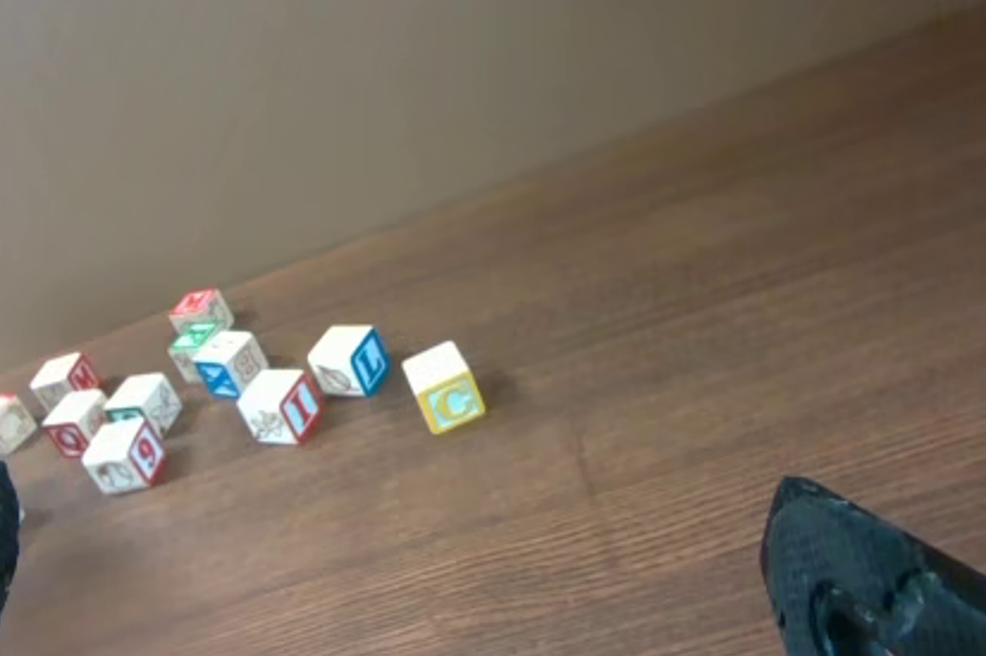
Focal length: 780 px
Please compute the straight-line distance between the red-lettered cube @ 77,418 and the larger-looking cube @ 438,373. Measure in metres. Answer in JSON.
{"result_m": 0.246}

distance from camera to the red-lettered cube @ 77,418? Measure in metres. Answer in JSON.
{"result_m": 0.485}

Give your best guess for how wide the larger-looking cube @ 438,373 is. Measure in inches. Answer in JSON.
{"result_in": 1.2}

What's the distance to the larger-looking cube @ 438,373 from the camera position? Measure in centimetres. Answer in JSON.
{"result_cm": 38.7}

